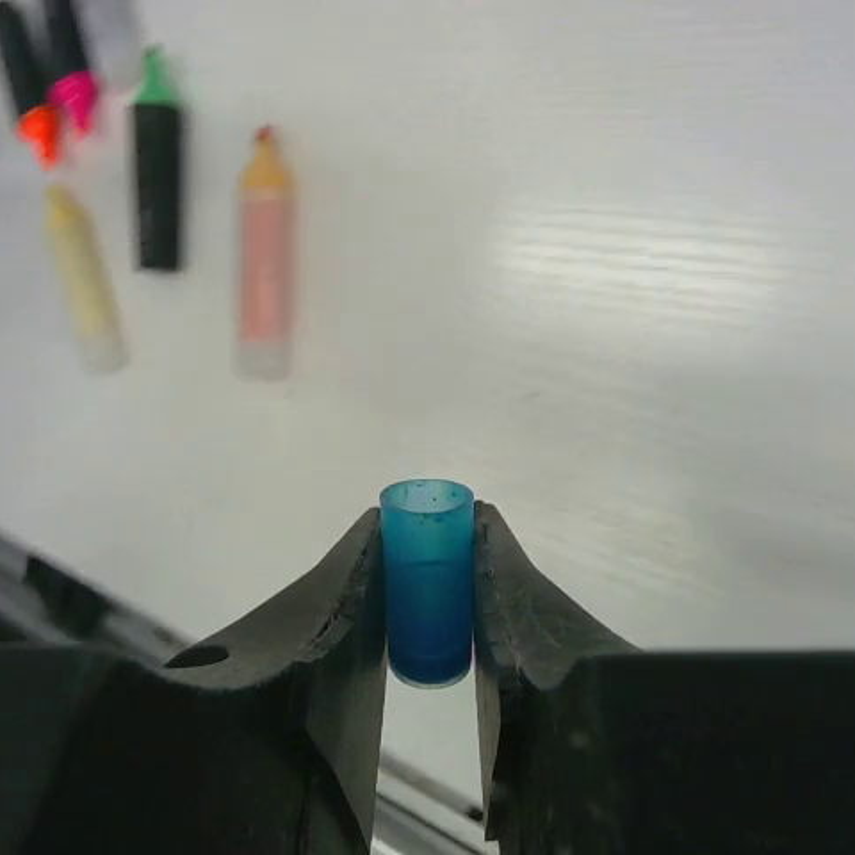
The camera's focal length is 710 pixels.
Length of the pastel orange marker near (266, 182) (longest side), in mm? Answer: I make the pastel orange marker near (266, 182) about 105 millimeters.
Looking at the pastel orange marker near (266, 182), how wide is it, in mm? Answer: Roughly 19 millimeters.
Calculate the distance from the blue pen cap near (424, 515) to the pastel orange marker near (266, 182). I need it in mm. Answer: That's roughly 219 millimeters.
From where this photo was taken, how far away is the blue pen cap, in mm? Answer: 118 millimeters, roughly.
